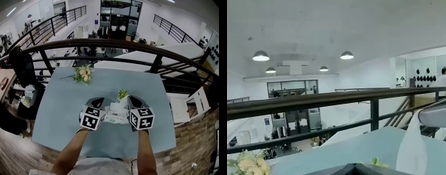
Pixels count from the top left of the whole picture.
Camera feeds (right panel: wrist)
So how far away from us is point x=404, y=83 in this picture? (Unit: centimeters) The camera is separated from point x=404, y=83 by 470.7cm.
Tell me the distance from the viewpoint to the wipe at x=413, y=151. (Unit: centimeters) The range from the camera to the wipe at x=413, y=151 is 13.3cm.
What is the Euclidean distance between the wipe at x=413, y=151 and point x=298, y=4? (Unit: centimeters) The wipe at x=413, y=151 and point x=298, y=4 sit about 390.3cm from each other.
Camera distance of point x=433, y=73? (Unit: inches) From where the picture was taken, point x=433, y=73 is about 155.6in away.
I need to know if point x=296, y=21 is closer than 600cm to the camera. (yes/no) Yes.
